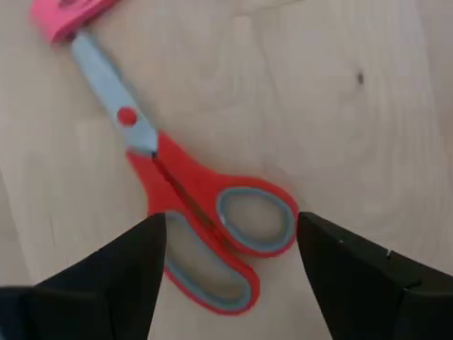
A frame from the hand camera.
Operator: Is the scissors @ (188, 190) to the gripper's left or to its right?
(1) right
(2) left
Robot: 2
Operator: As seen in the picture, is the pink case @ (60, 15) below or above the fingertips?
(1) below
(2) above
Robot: 2
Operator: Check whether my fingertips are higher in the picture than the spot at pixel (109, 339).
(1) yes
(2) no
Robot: 1
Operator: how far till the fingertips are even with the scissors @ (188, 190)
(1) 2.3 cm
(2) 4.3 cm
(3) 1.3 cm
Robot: 2
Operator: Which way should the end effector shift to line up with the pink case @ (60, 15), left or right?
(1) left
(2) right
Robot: 1
